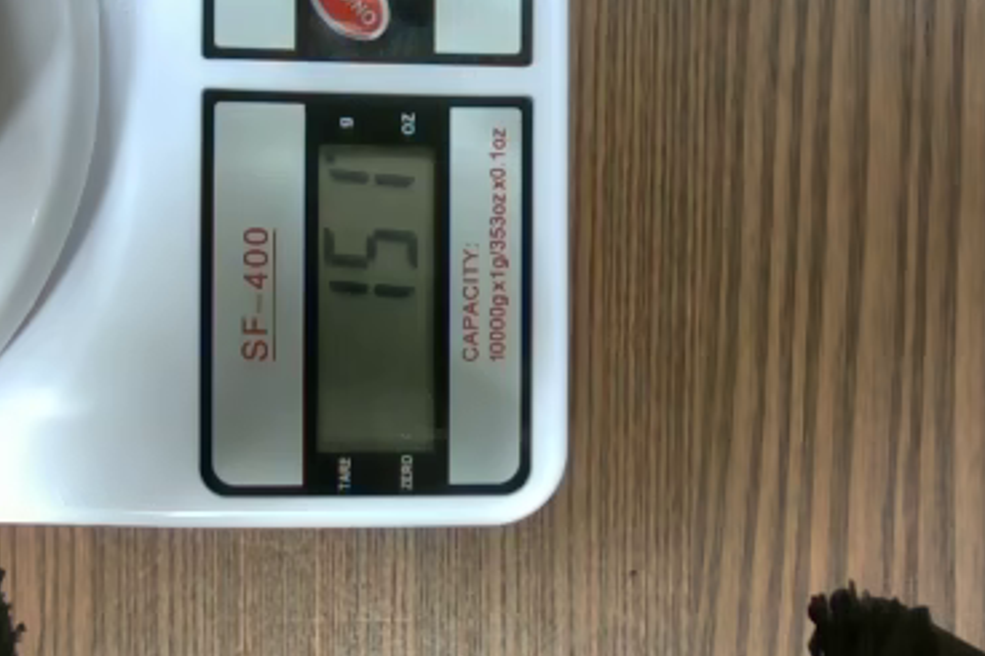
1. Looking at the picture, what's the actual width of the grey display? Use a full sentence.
The width across the grey display works out to 0.020 m.
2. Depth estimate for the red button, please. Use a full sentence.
From where the picture was taken, the red button is about 0.147 m away.
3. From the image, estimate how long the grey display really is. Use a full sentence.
The longest visible dimension of the grey display is 0.051 m.
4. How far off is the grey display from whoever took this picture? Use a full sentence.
The photo places the grey display at a depth of 0.148 m.
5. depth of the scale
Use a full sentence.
The scale is at a depth of 0.145 m.
